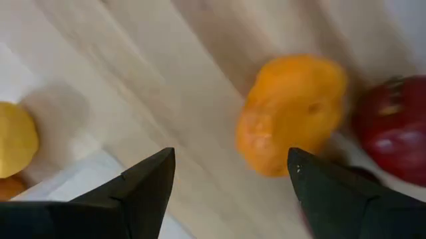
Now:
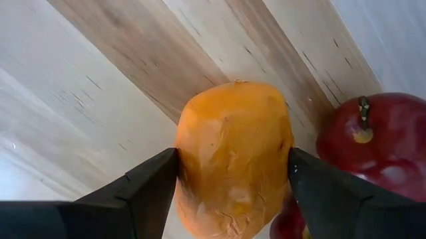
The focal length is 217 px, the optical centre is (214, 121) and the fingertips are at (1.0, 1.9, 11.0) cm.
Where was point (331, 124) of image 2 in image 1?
[366, 100]
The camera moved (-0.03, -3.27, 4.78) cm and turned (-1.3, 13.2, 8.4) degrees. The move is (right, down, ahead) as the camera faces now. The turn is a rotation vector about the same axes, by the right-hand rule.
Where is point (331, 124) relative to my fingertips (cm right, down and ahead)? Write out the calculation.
In image 1: (366, 100)
Lens distortion: small
Corrected for the turn = (366, 100) rotated by (1.3, -13.2, -8.4) degrees = (297, 82)
Parallax in y = 82 − 124 = -42 px
Pixels from centre = 82 − 121 = -39 px
Depth = (focal length × move down − pixels from centre × move ahead) / parallax = (217 × (-3.27) − (-39) × 4.78) / (-42) = (-709.59 − (-186.42)) / (-42) = -523.17 / (-42) = 12.5 cm
Right of the camera = (x − centre x) × depth / focal length = (331 − 214) × 12.5 / 217 = 6.7 cm
Down from the camera = (y − centre y) × depth / focal length = (124 − 121) × 12.5 / 217 = 0.2 cm
Offset = (right, down, depth) − fingertips = (6.7, 0.2, 12.5) − (1.0, 1.9, 11.0) = (5.7, -1.7, 1.5) cm
If I closed now, would that point be between the fingertips? no
